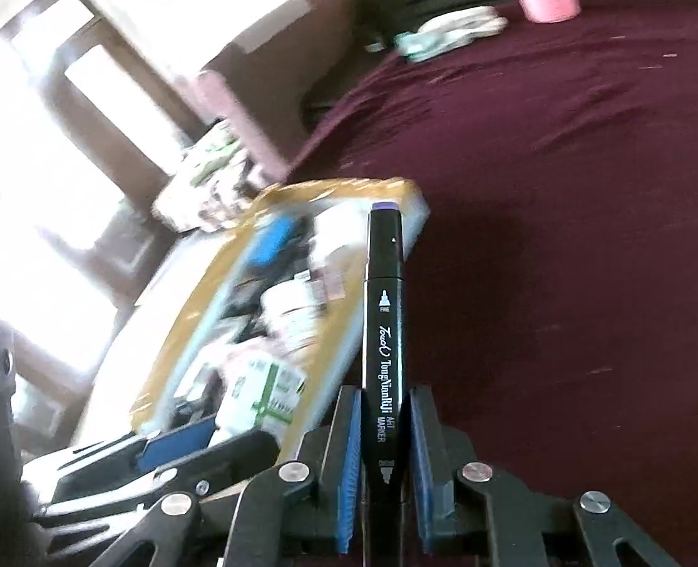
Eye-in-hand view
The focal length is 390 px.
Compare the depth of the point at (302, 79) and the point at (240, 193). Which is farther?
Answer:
The point at (240, 193).
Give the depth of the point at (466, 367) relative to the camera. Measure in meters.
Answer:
Around 0.23m.
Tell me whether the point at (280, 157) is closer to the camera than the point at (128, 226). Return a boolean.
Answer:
True
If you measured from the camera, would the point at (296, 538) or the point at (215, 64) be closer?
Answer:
The point at (296, 538).
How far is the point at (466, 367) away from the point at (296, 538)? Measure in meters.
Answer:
Around 0.18m.
